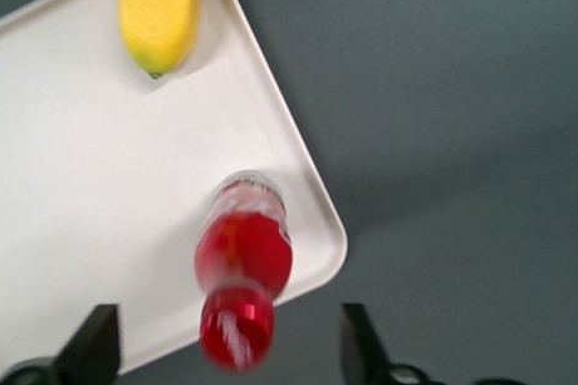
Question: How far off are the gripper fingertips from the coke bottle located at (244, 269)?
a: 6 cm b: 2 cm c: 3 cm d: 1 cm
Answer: a

